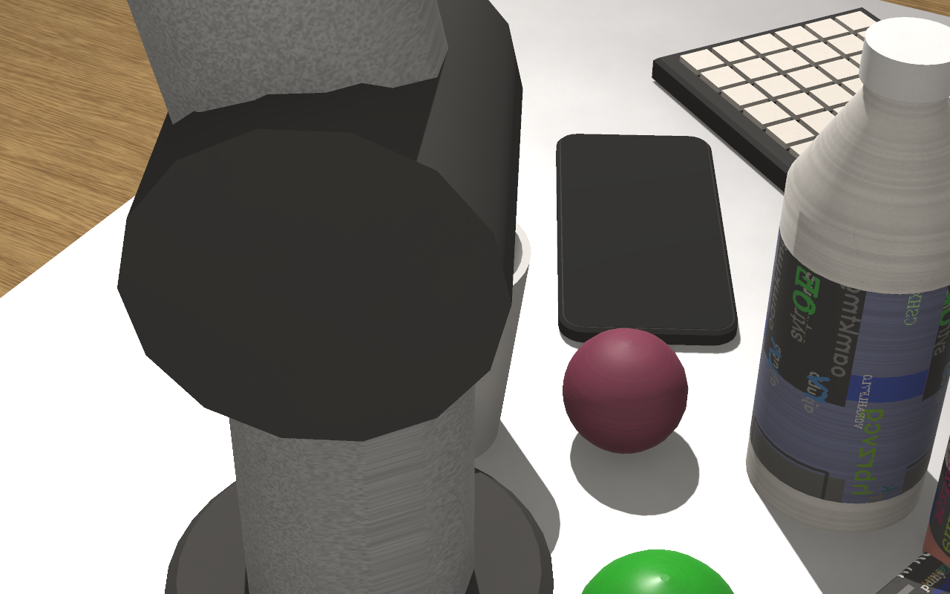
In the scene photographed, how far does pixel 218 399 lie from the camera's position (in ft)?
1.333

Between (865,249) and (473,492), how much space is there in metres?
0.142

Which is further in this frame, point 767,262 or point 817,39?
point 817,39

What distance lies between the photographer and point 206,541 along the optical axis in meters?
0.521

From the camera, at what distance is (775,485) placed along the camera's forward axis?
57.7cm

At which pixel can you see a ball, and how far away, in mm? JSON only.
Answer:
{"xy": [625, 390], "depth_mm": 577}

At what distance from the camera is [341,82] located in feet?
1.218

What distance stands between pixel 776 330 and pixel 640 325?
0.112 metres

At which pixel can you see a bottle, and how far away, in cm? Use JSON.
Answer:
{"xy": [862, 298], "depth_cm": 51.2}

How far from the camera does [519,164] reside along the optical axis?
0.764 meters

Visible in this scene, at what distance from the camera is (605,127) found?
0.791m

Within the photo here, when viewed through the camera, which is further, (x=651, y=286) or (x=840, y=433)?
(x=651, y=286)

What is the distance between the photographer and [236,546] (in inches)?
20.46

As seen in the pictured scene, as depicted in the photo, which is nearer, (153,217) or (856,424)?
(153,217)

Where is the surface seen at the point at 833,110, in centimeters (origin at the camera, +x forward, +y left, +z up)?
(77.3, -17.1, 8.9)

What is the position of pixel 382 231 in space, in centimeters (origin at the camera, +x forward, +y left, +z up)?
(37.3, 2.1, 1.5)

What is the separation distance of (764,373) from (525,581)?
0.393 ft

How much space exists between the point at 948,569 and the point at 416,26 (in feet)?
0.840

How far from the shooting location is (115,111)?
2.512m
